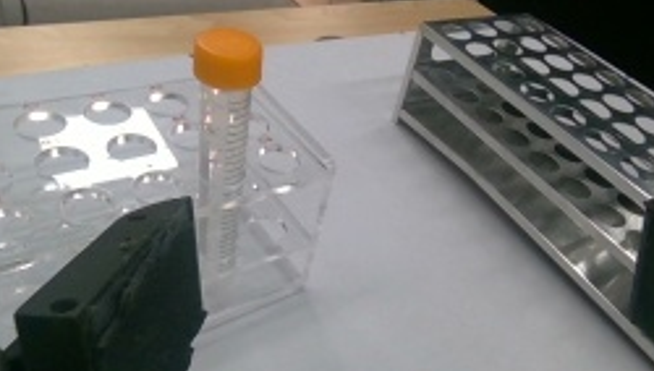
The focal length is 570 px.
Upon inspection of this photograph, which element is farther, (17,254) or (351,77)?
(351,77)

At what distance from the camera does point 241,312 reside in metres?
0.250

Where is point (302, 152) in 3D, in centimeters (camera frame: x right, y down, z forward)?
(-1.0, -1.3, 22.9)

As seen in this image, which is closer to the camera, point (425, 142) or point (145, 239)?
point (145, 239)

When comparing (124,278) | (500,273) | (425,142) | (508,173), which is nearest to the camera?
(124,278)

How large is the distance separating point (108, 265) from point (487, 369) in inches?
8.44

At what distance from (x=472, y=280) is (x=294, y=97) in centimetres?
18.1

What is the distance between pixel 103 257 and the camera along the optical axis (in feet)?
0.255

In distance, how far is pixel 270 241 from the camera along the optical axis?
23.2 cm

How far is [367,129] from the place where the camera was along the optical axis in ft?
1.257

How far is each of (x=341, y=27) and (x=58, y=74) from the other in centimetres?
27.0

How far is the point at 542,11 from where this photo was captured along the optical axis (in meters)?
1.329

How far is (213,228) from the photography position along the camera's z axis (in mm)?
213

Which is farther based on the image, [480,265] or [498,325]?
[480,265]

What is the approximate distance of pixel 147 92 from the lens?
0.241 meters

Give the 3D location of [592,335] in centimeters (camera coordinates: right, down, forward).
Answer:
(13.5, 7.6, 27.7)

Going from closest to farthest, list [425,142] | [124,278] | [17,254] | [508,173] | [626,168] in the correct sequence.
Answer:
[124,278] → [17,254] → [626,168] → [508,173] → [425,142]

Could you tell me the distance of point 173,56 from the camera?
0.450m

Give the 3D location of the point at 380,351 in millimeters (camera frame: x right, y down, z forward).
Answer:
(24, 74, 247)

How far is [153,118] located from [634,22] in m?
1.166

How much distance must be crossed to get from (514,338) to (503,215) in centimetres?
9.3

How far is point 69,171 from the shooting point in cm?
19.5

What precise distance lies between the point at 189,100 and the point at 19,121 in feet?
0.205
